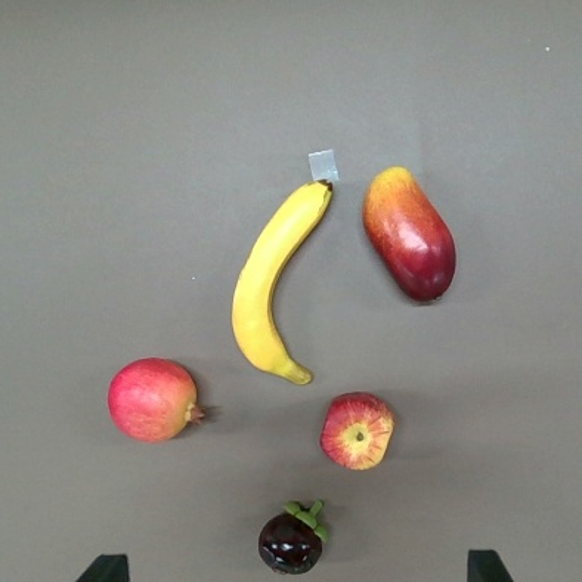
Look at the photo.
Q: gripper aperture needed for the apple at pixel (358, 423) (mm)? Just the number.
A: 58
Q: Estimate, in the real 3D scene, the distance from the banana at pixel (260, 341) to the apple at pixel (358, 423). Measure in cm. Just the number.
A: 11.5
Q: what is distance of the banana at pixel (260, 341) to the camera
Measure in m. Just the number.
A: 0.523
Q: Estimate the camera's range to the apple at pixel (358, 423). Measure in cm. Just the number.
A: 50.2
